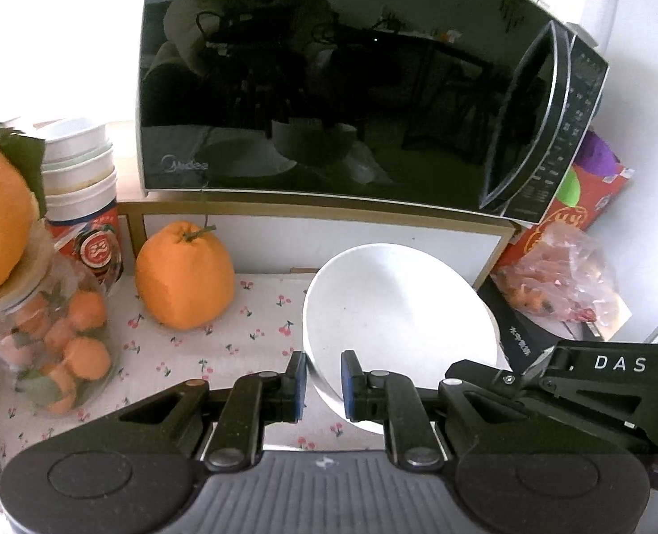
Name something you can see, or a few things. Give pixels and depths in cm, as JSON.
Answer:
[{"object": "plastic bag", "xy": [558, 274], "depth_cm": 51.3}, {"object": "white bowl", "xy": [393, 309], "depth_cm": 20.2}, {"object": "cherry-print cloth", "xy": [246, 318], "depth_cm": 31.5}, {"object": "black microwave", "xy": [326, 86], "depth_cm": 22.7}]

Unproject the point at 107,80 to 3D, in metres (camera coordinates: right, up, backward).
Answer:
(-0.316, 0.276, -0.344)

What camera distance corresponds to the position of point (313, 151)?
26.1cm

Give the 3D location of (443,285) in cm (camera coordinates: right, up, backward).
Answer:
(7.2, -1.1, -19.9)

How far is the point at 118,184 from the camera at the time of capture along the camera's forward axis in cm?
30.9

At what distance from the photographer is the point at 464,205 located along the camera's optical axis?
0.323m

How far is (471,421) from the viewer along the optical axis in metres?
0.068

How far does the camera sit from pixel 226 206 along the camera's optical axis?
325 millimetres

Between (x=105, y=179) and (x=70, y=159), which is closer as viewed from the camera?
(x=70, y=159)

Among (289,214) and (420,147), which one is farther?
(289,214)

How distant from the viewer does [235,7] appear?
0.169 meters

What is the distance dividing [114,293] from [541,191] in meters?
0.480

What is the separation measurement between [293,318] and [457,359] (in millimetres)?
185

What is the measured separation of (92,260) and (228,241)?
14.7cm

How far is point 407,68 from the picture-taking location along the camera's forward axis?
0.745 ft

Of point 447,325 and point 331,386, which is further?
point 447,325

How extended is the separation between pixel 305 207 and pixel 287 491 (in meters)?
0.316

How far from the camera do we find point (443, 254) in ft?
1.410
